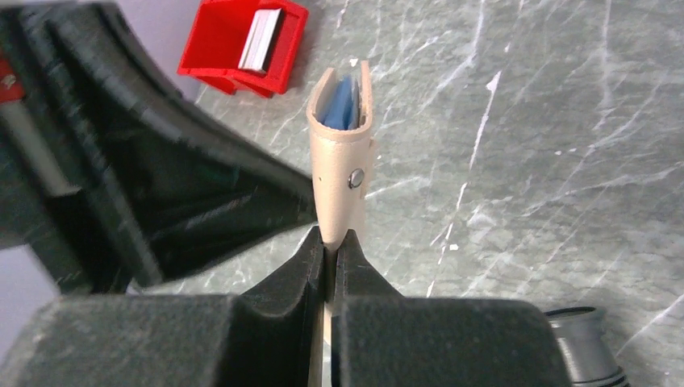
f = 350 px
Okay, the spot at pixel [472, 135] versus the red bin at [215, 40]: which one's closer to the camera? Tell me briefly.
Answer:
The spot at pixel [472, 135], by the look of it.
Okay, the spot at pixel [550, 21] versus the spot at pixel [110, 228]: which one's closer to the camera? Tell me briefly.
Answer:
The spot at pixel [110, 228], by the look of it.
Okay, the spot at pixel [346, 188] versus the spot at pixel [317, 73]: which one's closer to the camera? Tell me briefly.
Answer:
The spot at pixel [346, 188], by the look of it.
